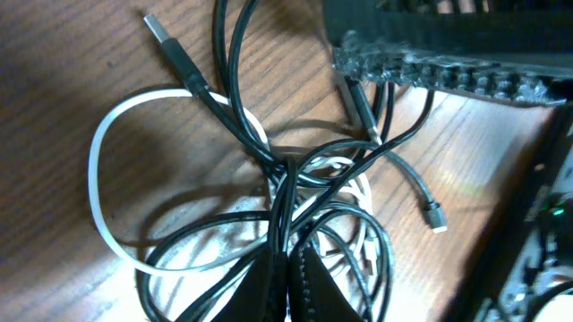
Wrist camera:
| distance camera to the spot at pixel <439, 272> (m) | 0.235 |
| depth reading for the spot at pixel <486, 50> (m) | 0.066 |
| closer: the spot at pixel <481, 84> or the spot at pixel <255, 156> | spot at pixel <481, 84> |
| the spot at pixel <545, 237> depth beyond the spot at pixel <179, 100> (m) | 0.120 |
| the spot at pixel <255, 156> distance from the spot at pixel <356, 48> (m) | 0.082 |
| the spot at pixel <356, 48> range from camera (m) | 0.081 |
